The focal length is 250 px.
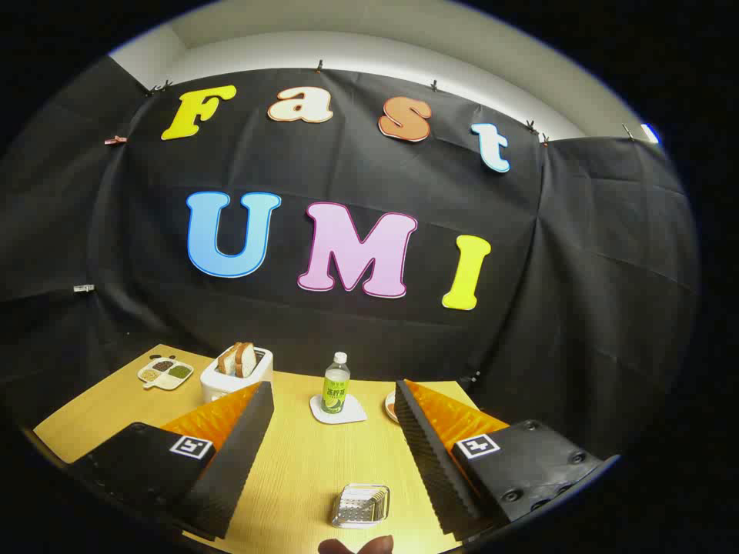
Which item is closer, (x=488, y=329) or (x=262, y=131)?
(x=262, y=131)

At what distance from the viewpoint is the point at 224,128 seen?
2.173 ft

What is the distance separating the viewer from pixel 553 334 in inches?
32.46

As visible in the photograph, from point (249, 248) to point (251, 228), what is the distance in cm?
7.6

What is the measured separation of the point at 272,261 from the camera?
77.2 cm

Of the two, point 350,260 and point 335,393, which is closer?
point 335,393

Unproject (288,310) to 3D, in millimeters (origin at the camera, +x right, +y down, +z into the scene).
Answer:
(-270, 128, 805)

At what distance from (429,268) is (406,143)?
52.6 centimetres

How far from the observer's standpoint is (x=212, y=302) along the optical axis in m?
0.761

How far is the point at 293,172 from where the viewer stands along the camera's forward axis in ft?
2.419

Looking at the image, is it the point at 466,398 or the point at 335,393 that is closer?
the point at 335,393

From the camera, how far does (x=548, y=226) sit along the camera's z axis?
89.2 centimetres

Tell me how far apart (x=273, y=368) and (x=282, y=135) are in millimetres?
972

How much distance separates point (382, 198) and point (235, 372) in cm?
72.4

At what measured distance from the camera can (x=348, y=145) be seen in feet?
2.473

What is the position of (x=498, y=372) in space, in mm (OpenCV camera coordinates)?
(610, 490, 978)

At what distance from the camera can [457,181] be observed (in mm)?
845
